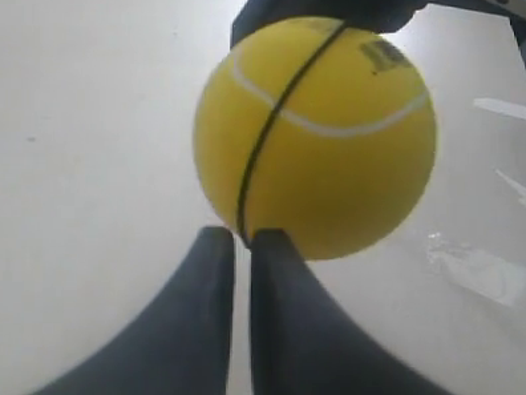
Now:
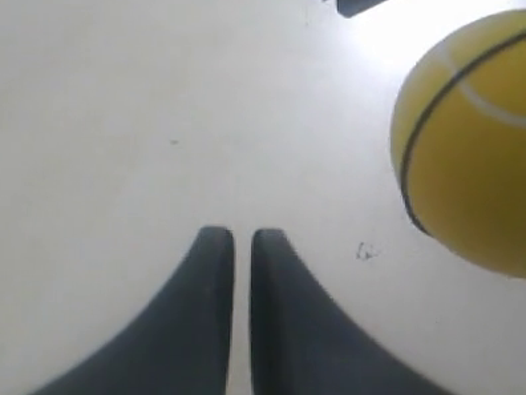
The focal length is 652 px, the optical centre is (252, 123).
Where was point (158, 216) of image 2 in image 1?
[10, 207]
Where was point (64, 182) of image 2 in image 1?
out of view
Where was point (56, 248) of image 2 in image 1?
out of view
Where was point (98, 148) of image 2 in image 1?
out of view
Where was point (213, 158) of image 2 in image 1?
[70, 154]
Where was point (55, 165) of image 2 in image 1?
out of view
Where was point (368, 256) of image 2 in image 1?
hidden
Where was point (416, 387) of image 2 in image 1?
on the gripper
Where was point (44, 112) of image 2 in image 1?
out of view
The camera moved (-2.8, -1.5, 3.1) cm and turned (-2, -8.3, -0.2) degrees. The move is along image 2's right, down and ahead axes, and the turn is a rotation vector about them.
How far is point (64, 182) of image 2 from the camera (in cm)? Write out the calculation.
Match in image 1: out of view, so can't triangulate
Depth ≈ 33.5 cm
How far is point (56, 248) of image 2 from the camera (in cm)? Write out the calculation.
Match in image 1: out of view, so can't triangulate
Depth ≈ 30.2 cm
